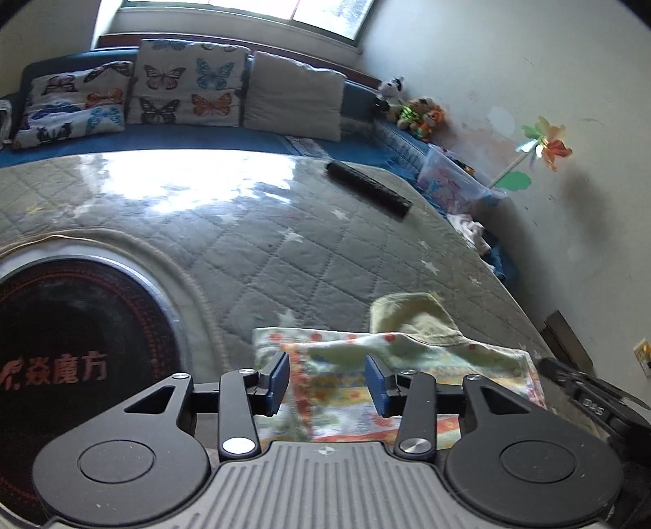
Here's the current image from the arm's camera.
hey which is further back, pixel (518, 218) or pixel (261, 165)
(1) pixel (518, 218)
(2) pixel (261, 165)
=> 1
distance camera pixel (224, 60)
(1) 2.162 metres
(2) 1.173 metres
(3) 7.344 metres
(4) 3.984 metres
=> 2
Find the distance between pixel (521, 364) and the camera.
(1) 0.303 metres
(2) 0.151 metres
=> 1
Which is the closer of the two, pixel (316, 173) or pixel (294, 320)?
(1) pixel (294, 320)
(2) pixel (316, 173)
=> 1
Can you tell how far pixel (474, 123) is from the camera?
(1) 2.215 metres
(2) 1.468 metres
(3) 0.644 metres
(4) 0.972 metres
=> 2
